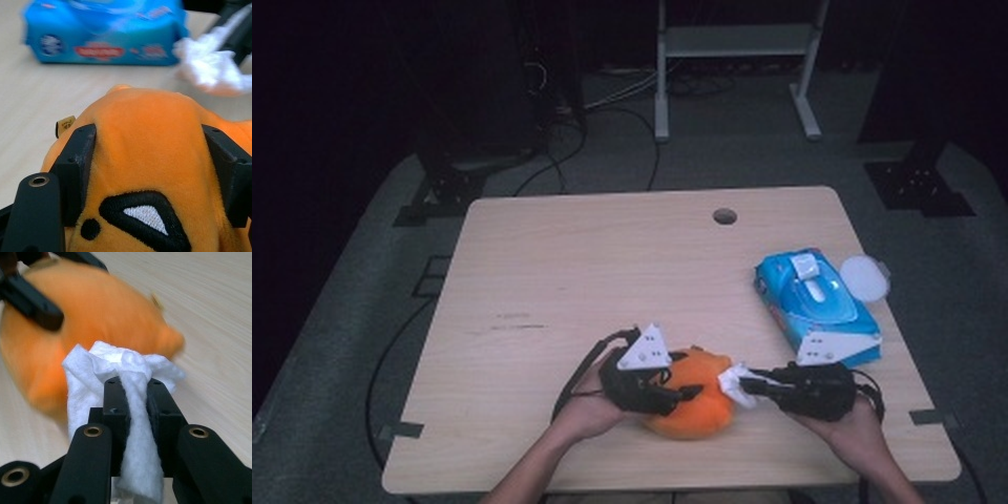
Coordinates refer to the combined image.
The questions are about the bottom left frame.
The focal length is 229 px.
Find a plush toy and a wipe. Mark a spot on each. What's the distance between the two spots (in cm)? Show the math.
Plush toy: pixel (97, 320), depth ≈ 14.2 cm
Wipe: pixel (118, 372), depth ≈ 10.3 cm
Difference in the image plane ≈ 3.5 cm
Depth difference = 14.2 - 10.3 = 3.9 cm
Distance = √(difference in the image plane² + depth difference²) = √(3.5² + 3.9²) = 5.2 cm
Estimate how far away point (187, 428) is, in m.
0.07
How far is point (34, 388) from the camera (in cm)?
13.6
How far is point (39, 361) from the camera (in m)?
0.14
